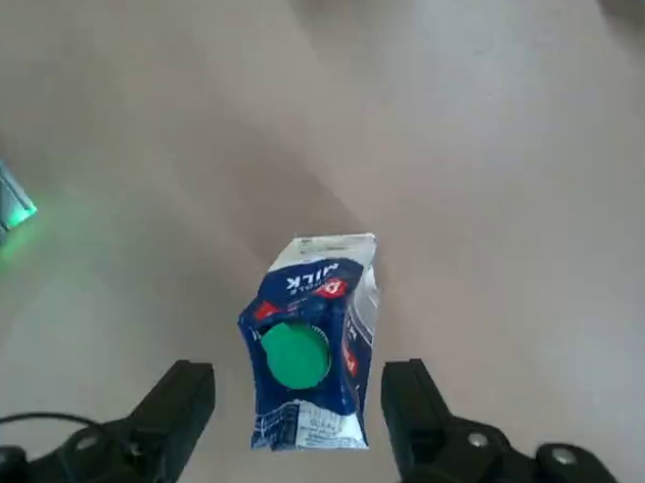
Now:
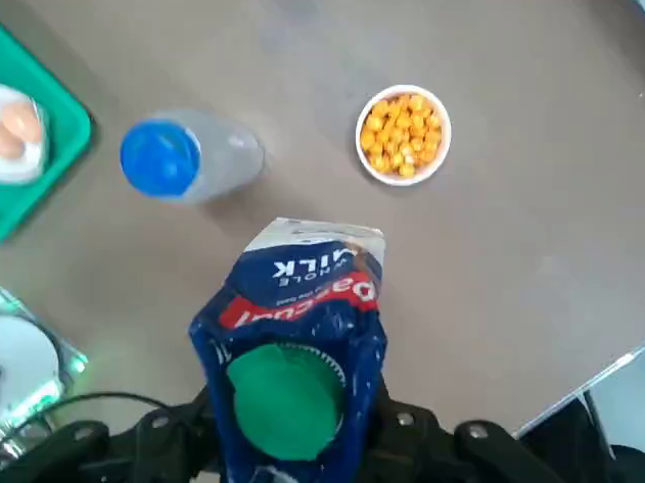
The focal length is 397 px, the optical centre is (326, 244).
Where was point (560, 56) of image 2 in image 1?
out of view
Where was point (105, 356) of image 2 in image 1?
[66, 210]
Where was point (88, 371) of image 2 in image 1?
[32, 229]
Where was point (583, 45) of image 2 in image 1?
out of view
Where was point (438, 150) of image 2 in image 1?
out of view
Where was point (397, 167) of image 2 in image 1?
out of view
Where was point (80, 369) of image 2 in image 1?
[23, 218]
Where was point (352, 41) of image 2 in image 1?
out of view
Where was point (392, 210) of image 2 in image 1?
[623, 86]
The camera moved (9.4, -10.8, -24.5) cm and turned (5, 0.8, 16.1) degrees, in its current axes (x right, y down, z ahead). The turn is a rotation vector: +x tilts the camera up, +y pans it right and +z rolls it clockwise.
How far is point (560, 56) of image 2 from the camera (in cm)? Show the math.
In image 1: out of view, so can't triangulate
Estimated depth: about 51.5 cm
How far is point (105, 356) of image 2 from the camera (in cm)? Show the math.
In image 1: (66, 210)
Lens distortion: small
Corrected for the turn = (66, 210) rotated by (-5, -0.8, -16.1) degrees = (63, 319)
Parallax in x = 63 - 105 = -42 px
Pixels from centre = 63 - 326 = -263 px
Depth = (focal length * move right - pixels from centre * move ahead) / parallax = (397 * 9.4 - (-263) * (-24.5)) / (-42) = (3731.8 - 6443.5) / (-42) = -2711.7 / (-42) = 64.6 cm
